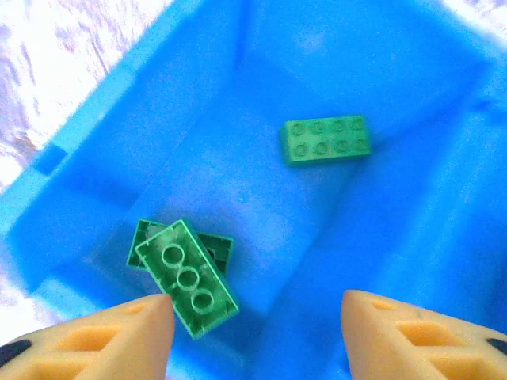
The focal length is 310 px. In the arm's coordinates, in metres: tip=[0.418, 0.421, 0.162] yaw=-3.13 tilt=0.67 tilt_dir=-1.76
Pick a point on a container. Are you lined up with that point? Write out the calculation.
Container: at (261, 186)
Spot straight below the gripper: (228, 278)
Error right in the picture ≈ 0.025 m
Error up in the picture ≈ 0.069 m
Picture right, in the arm's axes = (cos(yaw), sin(yaw)) = (cos(-3.13), sin(-3.13)) = (-1.000, -0.012)
Picture up, in the arm's axes = (-sin(yaw), cos(yaw)) = (0.012, -1.000)
Move = error right · picture right + error up · picture up = 0.025 · (-1.000, -0.012) + 0.069 · (0.012, -1.000) = (-0.024, -0.069) m
Target = tip + move = (0.418, 0.421) + (-0.024, -0.069) = (0.394, 0.352) m
Distance to move = √((-0.024)² + (-0.069)²) = 0.073 m
Lined up (within 0.02 m)? 0.073 ≥ 0.02, so no
